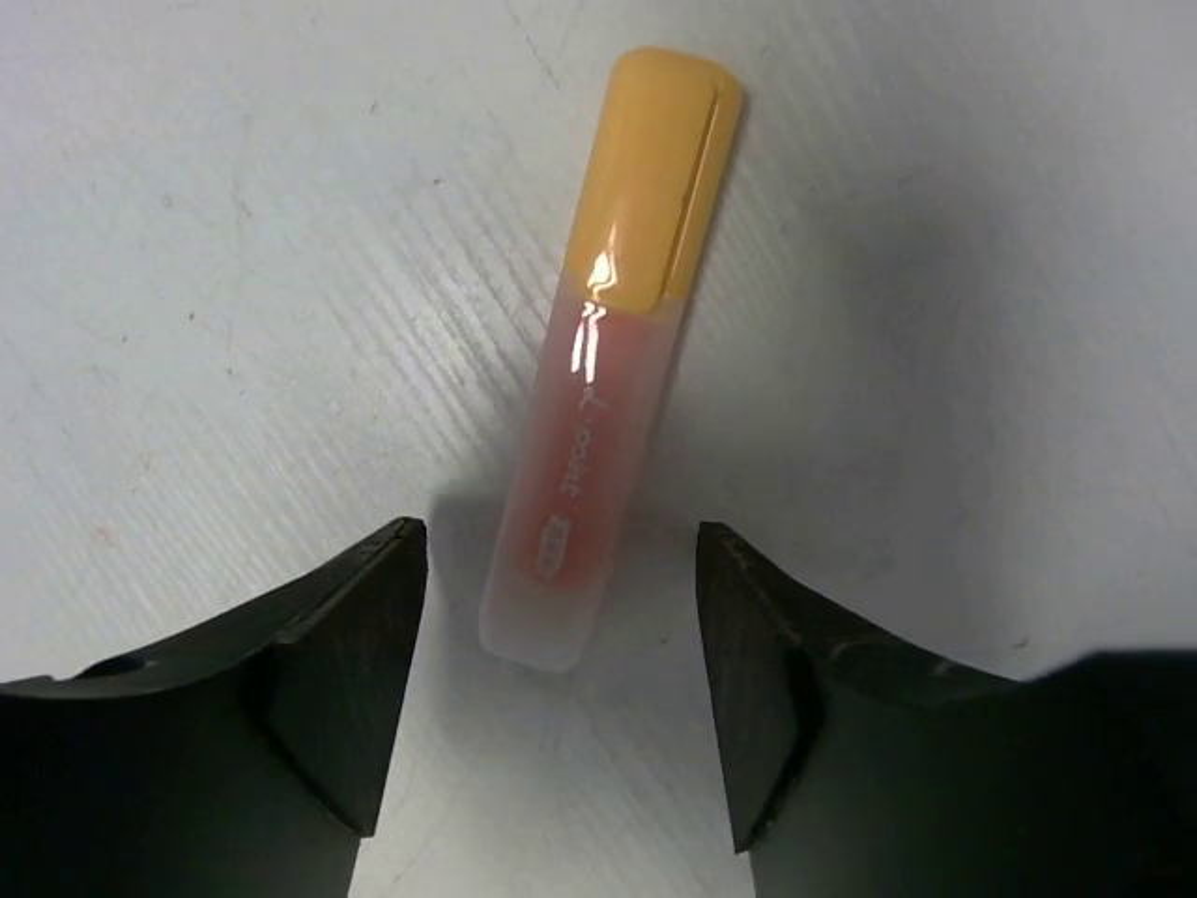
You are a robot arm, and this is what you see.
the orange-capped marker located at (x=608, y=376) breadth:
2.4 cm
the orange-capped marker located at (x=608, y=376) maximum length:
12.3 cm
